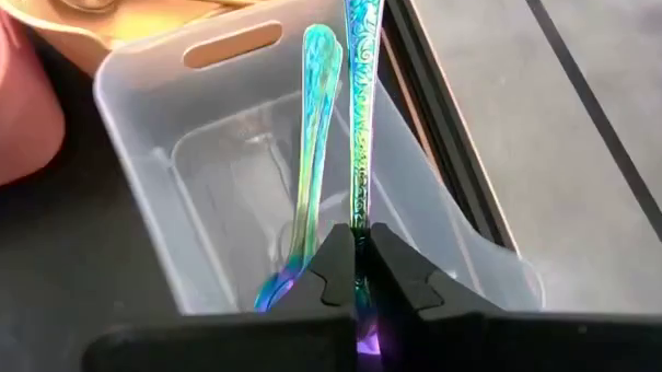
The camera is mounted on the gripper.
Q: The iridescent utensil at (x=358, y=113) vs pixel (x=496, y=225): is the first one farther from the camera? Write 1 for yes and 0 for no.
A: 0
